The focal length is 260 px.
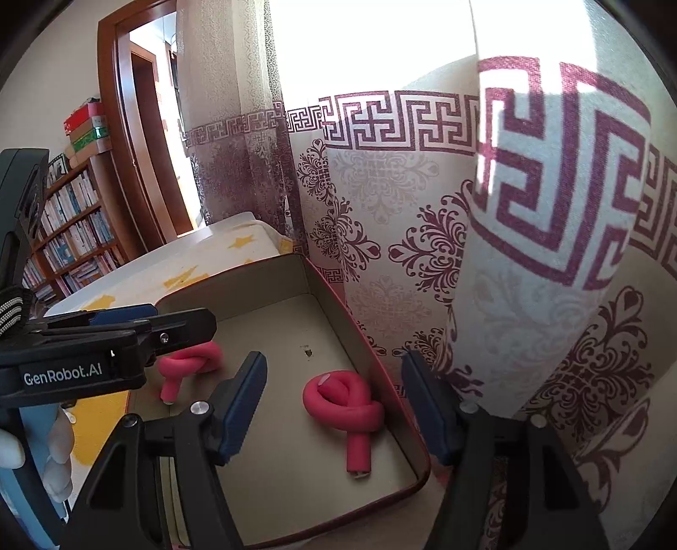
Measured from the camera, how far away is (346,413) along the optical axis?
14.8cm

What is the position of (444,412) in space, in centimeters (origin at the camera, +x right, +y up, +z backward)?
(3.2, -3.5, -6.3)

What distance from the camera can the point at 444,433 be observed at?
0.185 feet

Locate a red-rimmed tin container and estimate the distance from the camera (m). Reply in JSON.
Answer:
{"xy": [236, 274], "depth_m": 0.267}

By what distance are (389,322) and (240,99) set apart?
575mm

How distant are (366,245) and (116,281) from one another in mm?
584

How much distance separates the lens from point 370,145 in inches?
7.07

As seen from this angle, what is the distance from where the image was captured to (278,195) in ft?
1.976

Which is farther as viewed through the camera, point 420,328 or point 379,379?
point 420,328

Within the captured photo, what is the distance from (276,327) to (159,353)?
165mm

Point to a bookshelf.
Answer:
(71, 237)

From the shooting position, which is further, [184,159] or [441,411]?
[184,159]

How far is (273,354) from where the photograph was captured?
9.29 inches

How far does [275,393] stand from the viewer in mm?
201

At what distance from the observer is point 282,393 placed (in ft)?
0.657

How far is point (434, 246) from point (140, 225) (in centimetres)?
168.9

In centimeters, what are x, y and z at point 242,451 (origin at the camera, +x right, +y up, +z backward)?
(-6.8, -12.2, -16.0)

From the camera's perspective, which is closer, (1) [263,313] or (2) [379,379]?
(2) [379,379]

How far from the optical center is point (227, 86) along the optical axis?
421mm
